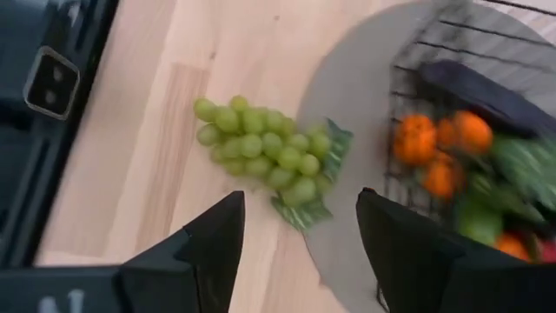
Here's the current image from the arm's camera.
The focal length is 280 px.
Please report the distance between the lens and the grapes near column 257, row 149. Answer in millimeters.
It's 217 mm away.

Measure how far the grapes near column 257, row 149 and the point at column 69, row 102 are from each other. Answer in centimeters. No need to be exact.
16 cm

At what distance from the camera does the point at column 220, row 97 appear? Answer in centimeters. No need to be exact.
Approximately 27 cm.

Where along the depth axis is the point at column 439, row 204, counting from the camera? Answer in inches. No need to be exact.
Estimated at 11 in.

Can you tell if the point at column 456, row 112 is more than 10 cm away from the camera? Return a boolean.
True

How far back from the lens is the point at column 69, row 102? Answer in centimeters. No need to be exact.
Close to 23 cm.

